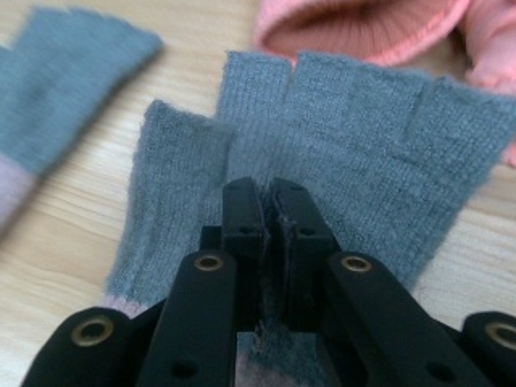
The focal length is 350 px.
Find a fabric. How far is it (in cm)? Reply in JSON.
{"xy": [379, 31], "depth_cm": 16.2}
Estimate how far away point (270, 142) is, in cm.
10.4
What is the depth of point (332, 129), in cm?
10.2
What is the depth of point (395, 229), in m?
0.099
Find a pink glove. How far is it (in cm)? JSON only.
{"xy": [515, 29], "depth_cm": 13.1}
